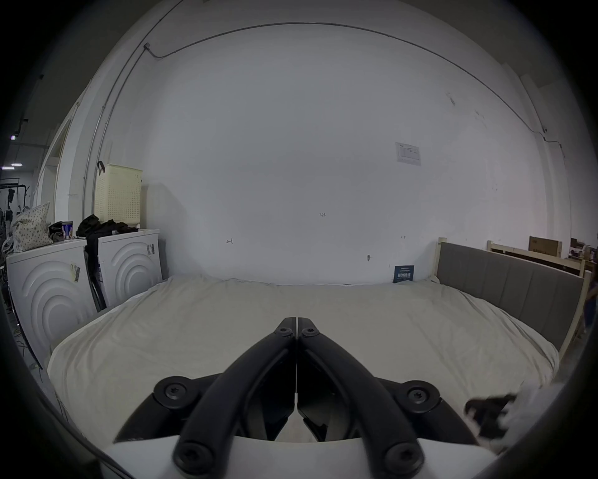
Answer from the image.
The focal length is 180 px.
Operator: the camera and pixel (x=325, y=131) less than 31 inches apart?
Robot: nope
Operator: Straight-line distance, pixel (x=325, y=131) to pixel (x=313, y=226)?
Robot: That's roughly 27.2 inches.
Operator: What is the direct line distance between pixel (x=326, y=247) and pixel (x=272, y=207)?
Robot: They're about 17.7 inches apart.
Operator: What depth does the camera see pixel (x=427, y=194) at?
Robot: 44.0 inches or so.
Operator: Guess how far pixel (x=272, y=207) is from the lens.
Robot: I'd say 46.1 inches.
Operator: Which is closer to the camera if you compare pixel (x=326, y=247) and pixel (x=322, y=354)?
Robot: pixel (x=322, y=354)
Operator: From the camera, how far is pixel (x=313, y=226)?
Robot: About 46.3 inches from the camera.
